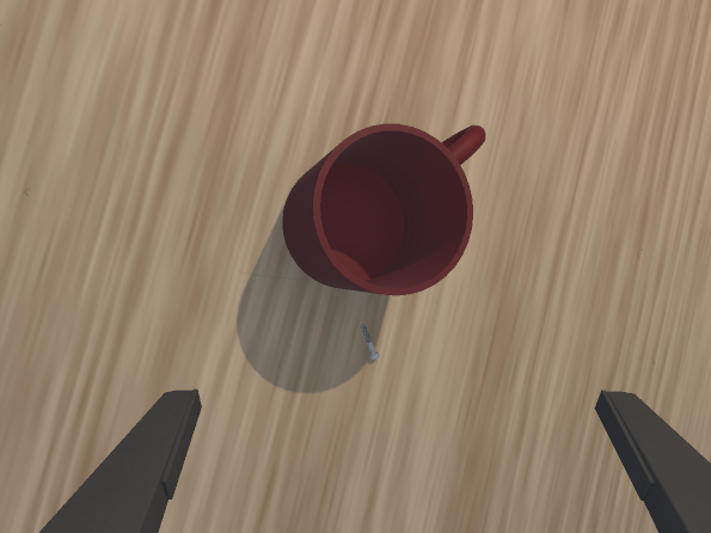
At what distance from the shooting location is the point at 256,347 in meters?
0.279

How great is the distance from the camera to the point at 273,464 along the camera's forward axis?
28.1 centimetres

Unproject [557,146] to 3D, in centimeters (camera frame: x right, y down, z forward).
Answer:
(13.1, -7.8, 33.6)

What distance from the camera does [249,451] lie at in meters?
0.277

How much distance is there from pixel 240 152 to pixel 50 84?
0.093m

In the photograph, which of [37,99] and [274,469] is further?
[274,469]

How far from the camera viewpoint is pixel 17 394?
0.245 metres

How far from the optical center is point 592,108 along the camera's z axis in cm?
34.5

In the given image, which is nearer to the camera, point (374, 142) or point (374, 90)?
point (374, 142)

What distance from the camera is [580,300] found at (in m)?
0.341

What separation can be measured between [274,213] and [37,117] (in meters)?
0.121

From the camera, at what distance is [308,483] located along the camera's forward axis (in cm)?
28.7

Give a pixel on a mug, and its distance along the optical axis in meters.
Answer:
[384,210], 0.296 meters

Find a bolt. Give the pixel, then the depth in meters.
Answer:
[369, 343], 0.293 meters

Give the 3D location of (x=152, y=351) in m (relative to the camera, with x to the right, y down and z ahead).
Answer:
(-0.103, 0.043, 0.263)

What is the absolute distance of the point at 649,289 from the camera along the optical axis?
1.177ft

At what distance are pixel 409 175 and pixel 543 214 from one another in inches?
4.47

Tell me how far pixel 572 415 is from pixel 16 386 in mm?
321
